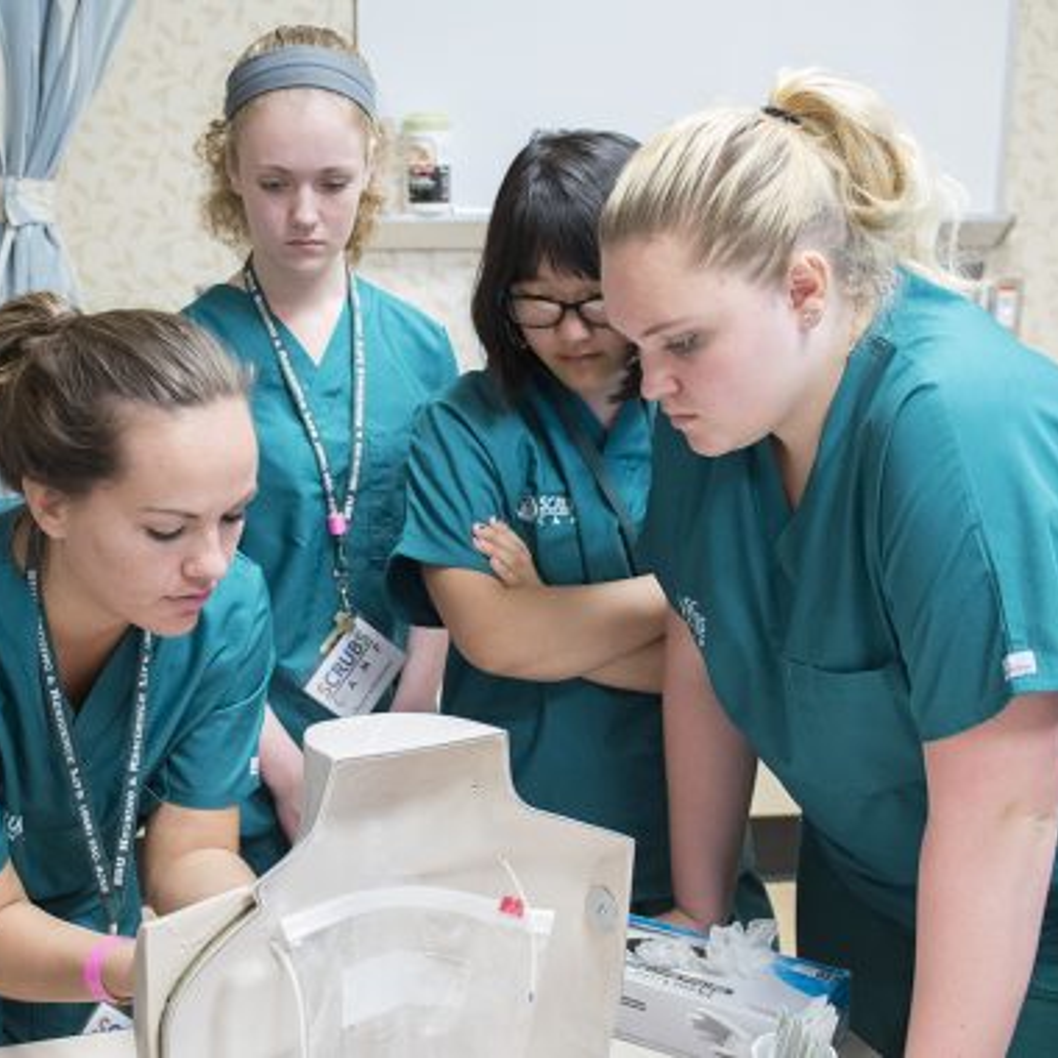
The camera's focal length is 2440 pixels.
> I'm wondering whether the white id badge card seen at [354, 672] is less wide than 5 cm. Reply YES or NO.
NO.
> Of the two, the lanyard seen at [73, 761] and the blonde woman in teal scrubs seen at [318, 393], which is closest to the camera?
The lanyard.
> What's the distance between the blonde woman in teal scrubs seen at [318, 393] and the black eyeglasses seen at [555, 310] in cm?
43 cm.
